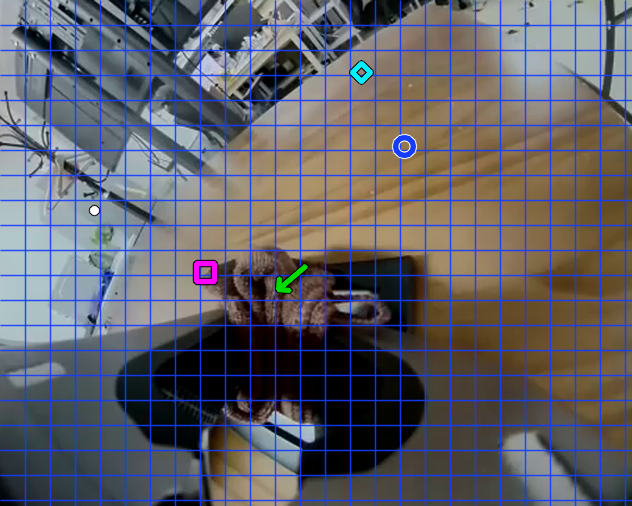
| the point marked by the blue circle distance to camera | 14 cm |
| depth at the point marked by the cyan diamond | 22 cm |
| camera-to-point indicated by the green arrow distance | 10 cm |
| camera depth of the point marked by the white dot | 96 cm |
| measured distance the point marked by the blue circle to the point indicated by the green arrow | 13 cm |
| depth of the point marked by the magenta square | 25 cm |
